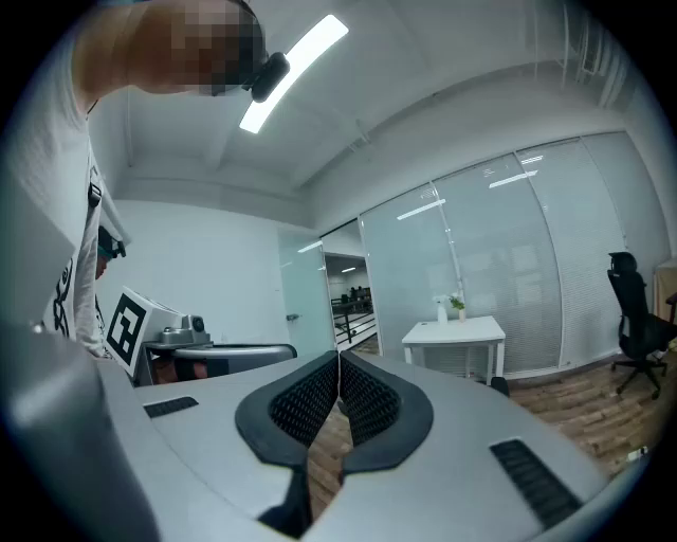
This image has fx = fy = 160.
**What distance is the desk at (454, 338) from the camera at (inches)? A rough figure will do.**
About 38 inches.

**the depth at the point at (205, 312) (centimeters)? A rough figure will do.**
About 131 centimeters.

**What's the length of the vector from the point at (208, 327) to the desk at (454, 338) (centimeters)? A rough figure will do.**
About 220 centimeters.

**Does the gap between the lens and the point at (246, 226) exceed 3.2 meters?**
No.

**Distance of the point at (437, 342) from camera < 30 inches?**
No.

